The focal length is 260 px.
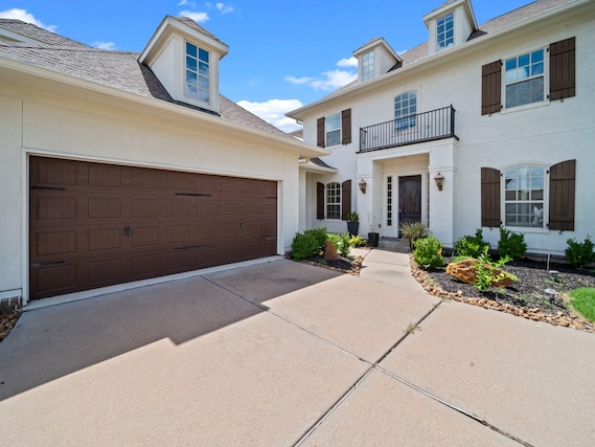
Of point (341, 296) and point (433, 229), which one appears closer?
point (341, 296)

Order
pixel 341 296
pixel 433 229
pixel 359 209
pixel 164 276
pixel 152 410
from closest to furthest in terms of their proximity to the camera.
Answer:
pixel 152 410 < pixel 341 296 < pixel 164 276 < pixel 433 229 < pixel 359 209

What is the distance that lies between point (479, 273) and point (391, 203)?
5.87 metres

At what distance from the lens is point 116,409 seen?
1.86 meters

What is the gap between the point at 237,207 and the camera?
639 centimetres

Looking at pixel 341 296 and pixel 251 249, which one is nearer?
pixel 341 296

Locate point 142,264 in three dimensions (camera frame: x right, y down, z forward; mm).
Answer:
(-2934, 770, 4813)

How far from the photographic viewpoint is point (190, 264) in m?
5.53

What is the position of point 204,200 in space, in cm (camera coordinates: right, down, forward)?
(-208, -51, 573)

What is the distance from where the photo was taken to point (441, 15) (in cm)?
889

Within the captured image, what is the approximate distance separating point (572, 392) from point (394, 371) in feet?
4.44

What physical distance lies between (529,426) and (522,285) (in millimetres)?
3978

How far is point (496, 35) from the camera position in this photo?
23.9 feet

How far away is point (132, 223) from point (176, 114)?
84.4 inches

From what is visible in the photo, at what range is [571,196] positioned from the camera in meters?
6.80

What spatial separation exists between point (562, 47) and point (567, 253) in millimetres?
5115

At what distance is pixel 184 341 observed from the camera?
9.22 ft

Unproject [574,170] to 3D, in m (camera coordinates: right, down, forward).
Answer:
(6.83, -1.32, 6.76)

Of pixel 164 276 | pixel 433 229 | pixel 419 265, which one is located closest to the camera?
pixel 164 276

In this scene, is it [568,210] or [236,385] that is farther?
[568,210]

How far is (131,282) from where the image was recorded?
184 inches

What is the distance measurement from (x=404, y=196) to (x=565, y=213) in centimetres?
418

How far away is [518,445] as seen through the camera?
1698mm
